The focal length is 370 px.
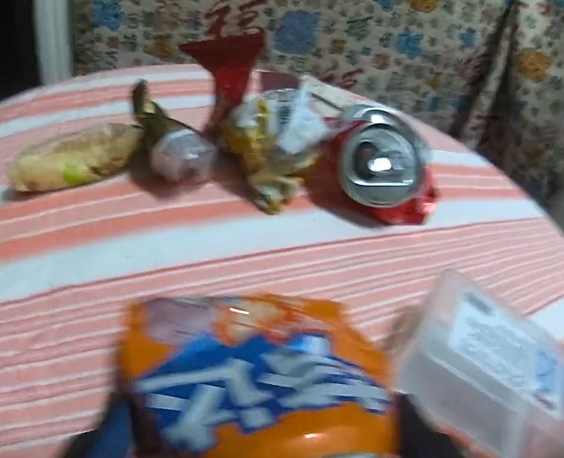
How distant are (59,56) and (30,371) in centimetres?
58.8

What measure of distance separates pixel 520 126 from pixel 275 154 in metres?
0.81

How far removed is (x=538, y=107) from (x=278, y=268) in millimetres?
833

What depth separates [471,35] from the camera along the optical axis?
2.323ft

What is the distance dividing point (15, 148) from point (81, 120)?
0.06 m

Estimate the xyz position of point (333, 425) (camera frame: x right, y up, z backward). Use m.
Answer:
(0.013, -0.045, -0.076)

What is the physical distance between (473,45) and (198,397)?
0.95m

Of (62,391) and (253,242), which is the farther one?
(253,242)

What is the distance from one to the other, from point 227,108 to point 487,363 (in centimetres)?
18.6

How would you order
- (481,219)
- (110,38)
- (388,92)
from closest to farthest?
(481,219) → (110,38) → (388,92)

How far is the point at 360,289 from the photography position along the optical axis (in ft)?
0.59

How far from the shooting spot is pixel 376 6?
0.62 metres

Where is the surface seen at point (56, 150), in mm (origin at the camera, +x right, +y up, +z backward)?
(-128, 52, -184)

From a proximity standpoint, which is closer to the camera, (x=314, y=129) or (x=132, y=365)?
(x=132, y=365)

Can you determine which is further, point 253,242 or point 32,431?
point 253,242

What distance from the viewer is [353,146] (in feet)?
0.66

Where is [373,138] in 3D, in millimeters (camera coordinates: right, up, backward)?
(52, 53, -205)

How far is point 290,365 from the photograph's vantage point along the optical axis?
92mm

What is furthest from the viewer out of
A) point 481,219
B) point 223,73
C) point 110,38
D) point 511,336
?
point 110,38

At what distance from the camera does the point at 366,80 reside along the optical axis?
2.447 feet

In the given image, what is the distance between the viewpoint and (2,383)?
0.10 m

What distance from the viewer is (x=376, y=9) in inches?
24.78

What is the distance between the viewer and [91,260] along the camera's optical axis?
15.8 cm
